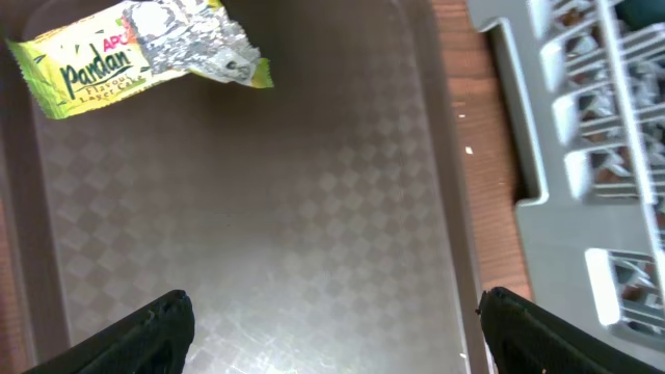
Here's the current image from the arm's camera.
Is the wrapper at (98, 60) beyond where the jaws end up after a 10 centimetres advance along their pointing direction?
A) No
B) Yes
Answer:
B
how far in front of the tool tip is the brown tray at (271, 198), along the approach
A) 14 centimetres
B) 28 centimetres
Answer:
A
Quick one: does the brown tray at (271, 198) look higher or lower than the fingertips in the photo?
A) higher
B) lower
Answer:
A
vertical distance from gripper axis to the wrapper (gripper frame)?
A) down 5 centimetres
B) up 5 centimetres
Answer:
B
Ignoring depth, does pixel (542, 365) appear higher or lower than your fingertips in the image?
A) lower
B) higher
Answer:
A
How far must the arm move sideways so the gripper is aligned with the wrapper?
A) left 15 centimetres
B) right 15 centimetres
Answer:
A
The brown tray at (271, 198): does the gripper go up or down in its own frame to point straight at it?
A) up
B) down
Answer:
B
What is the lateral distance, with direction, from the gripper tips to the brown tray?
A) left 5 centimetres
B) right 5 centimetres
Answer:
A
